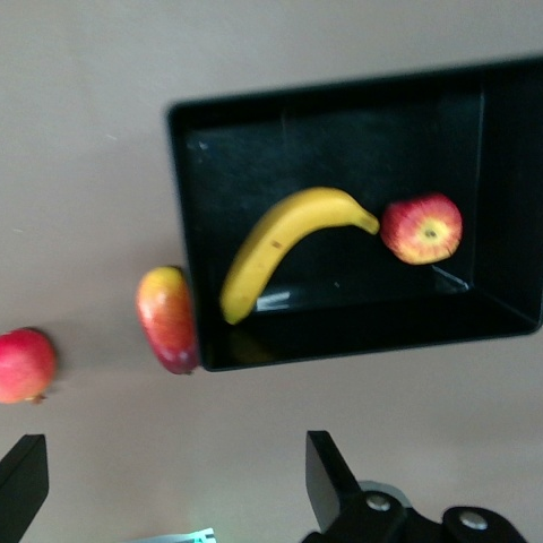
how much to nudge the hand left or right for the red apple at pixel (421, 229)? 213 mm to the right
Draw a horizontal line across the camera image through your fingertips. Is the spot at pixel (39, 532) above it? no
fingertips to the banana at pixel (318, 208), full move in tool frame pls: 120 mm to the right / 105 mm up / 280 mm forward
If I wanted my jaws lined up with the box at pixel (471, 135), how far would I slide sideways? 280 mm to the right
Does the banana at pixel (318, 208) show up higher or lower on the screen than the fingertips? higher
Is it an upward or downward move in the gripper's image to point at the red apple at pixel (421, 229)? up
